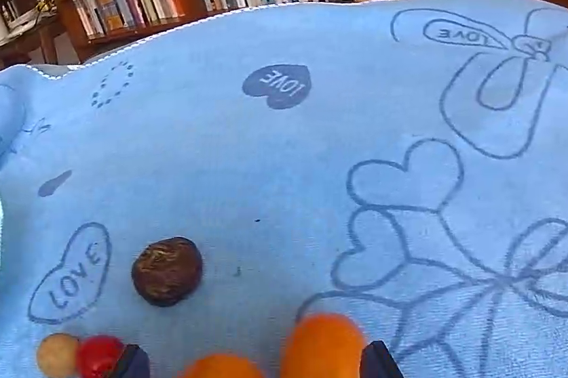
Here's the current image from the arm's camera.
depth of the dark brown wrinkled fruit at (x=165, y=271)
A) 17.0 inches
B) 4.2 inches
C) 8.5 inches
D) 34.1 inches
C)
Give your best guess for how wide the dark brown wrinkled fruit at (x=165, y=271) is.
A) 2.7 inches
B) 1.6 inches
B)
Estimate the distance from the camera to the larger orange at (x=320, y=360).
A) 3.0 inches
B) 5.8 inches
B)
